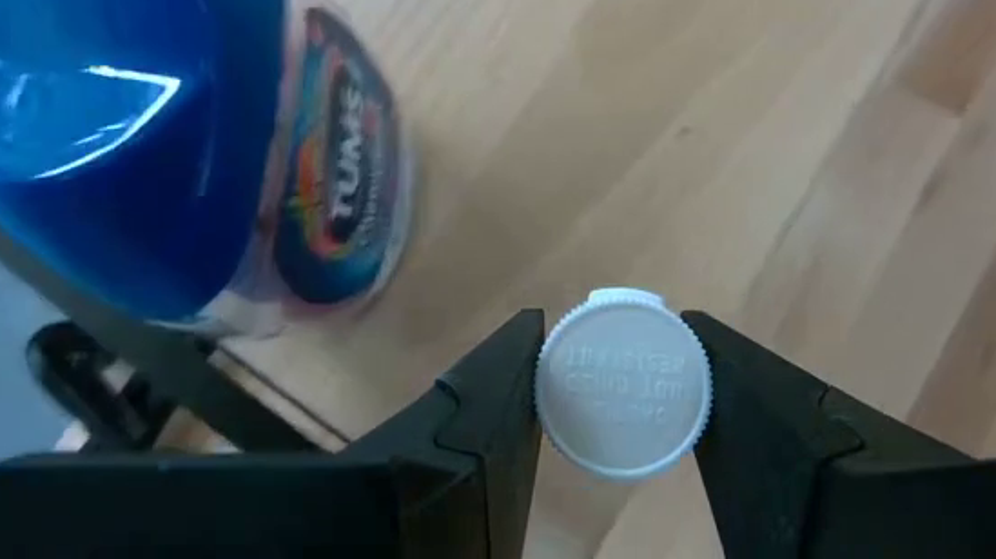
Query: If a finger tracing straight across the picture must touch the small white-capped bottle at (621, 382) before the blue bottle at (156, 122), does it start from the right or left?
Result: Right.
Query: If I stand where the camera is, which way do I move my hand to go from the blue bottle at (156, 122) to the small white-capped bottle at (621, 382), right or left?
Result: Right.
